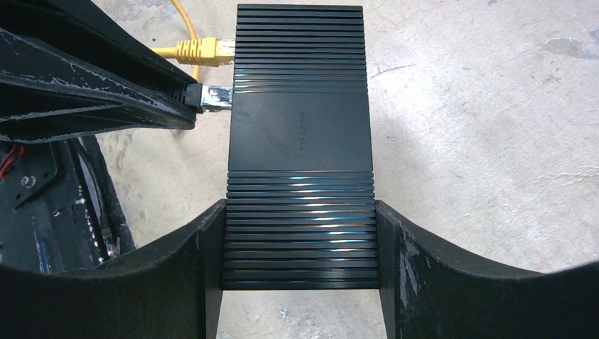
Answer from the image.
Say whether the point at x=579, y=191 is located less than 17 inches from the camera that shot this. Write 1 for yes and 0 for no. 1
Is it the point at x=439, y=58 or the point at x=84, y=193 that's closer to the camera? Out of the point at x=439, y=58 and the point at x=84, y=193, closest to the camera is the point at x=439, y=58.
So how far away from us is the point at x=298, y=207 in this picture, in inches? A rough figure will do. In camera coordinates, the point at x=298, y=207 has a depth of 5 inches.
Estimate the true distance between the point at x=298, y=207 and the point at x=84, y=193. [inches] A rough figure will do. The point at x=84, y=193 lies at a distance from the point at x=298, y=207 of about 11 inches.
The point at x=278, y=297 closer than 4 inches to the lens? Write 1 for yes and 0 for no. 0
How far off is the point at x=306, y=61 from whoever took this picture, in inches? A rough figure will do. In camera coordinates, the point at x=306, y=61 has a depth of 6 inches.
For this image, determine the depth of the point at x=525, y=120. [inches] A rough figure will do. The camera is separated from the point at x=525, y=120 by 8 inches.
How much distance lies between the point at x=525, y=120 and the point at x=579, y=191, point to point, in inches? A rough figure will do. A straight line from the point at x=525, y=120 to the point at x=579, y=191 would be 2 inches long.
